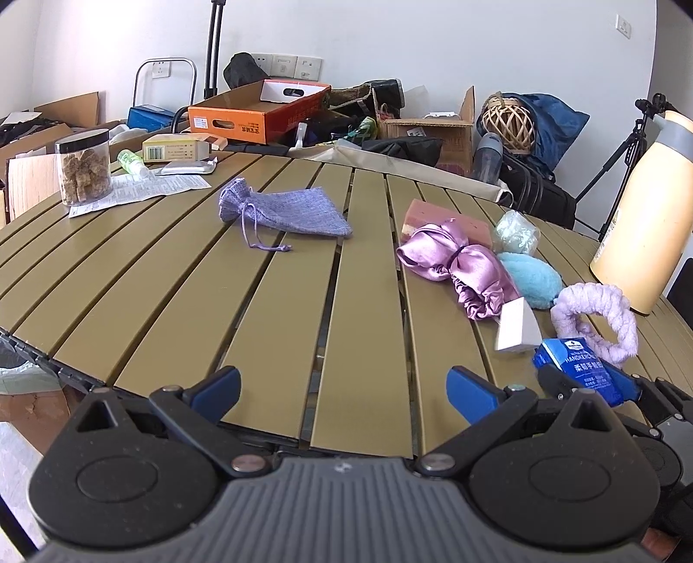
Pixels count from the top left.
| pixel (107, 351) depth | 16.4 centimeters |
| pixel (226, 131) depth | 61.2 centimeters |
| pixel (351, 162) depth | 60.9 centimeters |
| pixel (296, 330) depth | 21.6 centimeters |
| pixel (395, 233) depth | 37.1 centimeters |
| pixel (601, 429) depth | 6.5 centimeters |
